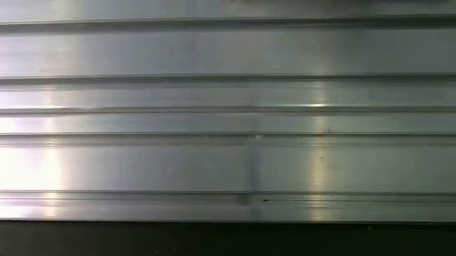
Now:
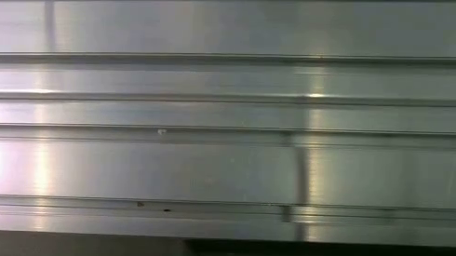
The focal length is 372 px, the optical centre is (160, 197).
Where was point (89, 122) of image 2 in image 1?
[201, 130]
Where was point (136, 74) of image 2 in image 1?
[239, 91]
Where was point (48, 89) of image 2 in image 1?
[167, 104]
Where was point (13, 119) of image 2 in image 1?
[137, 129]
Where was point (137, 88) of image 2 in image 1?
[240, 102]
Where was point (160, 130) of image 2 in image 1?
[257, 135]
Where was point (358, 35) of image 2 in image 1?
[418, 56]
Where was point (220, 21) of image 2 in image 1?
[306, 47]
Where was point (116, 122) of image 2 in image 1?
[223, 129]
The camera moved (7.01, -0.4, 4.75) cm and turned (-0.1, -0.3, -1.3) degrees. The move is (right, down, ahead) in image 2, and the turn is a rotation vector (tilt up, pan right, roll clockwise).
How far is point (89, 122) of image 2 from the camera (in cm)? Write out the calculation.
Same point in image 1: (201, 130)
Lens distortion: small
With the camera's turn undone = (201, 130) rotated by (0.1, 0.3, 1.3) degrees = (205, 130)
Parallax in x = 205 - 89 = 116 px
Pixels from centre = 205 - 160 = 45 px
Depth = (focal length * move right - pixels from centre * move ahead) / parallax = (372 * 7.01 - 45 * 4.75) / 116 = (2607.72 - 213.75) / 116 = 2393.97 / 116 = 20.6 cm
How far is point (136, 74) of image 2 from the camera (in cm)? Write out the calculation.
Same point in image 1: (239, 91)
Lens distortion: small
With the camera's turn undone = (239, 91) rotated by (0.1, 0.3, 1.3) degrees = (243, 92)
Parallax in x = 243 - 136 = 107 px
Pixels from centre = 243 - 160 = 83 px
Depth = (focal length * move right - pixels from centre * move ahead) / parallax = (372 * 7.01 - 83 * 4.75) / 107 = (2607.72 - 394.25) / 107 = 2213.47 / 107 = 20.7 cm
